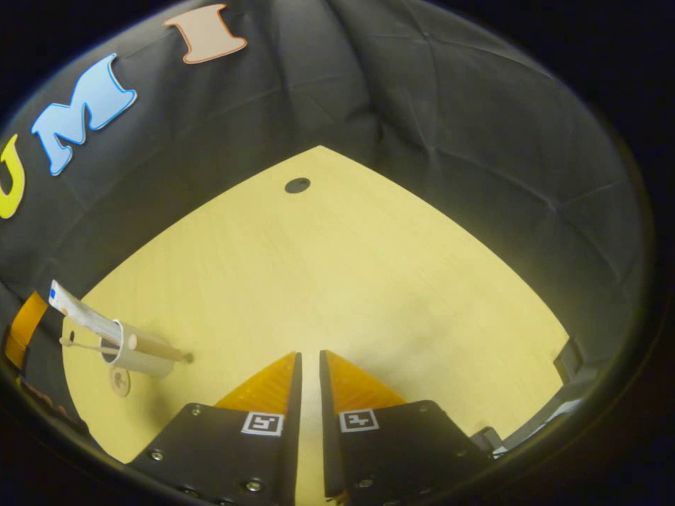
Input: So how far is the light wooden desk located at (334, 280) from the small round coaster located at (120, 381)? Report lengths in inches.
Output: Approx. 18.8 in.
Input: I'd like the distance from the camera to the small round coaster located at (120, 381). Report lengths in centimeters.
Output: Approx. 22.2 cm.
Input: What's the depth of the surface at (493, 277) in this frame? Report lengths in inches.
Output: Approx. 10.6 in.
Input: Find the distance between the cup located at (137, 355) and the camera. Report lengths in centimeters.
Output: Approx. 19.3 cm.
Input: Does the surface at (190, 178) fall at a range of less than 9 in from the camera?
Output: No.
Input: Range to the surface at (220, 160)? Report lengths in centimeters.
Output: Approx. 51.3 cm.
